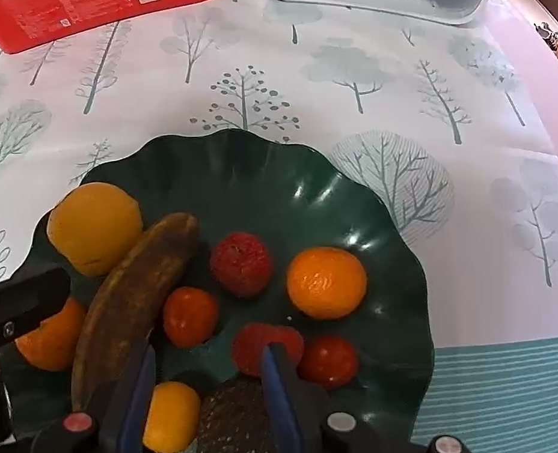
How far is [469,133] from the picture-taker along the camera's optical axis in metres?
0.26

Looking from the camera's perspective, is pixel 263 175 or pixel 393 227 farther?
pixel 263 175

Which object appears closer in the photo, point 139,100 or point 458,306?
point 458,306

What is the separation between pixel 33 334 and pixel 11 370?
0.121 ft

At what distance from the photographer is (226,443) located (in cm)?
12.6

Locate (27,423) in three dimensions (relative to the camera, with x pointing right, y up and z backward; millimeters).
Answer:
(-133, -108, -144)

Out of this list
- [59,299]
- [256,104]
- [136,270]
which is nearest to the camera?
[59,299]

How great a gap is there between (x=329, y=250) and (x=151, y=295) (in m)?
0.09

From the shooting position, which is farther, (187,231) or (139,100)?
(139,100)

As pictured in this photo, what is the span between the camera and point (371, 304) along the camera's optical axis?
0.18 m

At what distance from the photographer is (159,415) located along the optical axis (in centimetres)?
14.4

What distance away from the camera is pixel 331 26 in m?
0.31

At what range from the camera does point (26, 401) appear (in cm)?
15.2

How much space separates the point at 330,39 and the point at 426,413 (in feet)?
0.98

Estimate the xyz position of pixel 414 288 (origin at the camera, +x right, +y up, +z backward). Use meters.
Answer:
(0.070, -0.030, -0.178)

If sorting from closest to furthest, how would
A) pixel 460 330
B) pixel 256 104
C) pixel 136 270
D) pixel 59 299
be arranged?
pixel 59 299
pixel 136 270
pixel 460 330
pixel 256 104

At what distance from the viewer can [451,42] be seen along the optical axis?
30.8 cm

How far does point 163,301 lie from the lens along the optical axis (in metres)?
0.17

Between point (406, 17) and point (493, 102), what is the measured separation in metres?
0.13

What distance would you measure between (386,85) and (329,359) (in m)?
0.22

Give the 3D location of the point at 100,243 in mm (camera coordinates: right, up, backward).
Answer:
(-90, -8, -170)

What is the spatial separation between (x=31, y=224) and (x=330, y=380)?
0.23m

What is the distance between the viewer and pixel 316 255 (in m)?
0.17
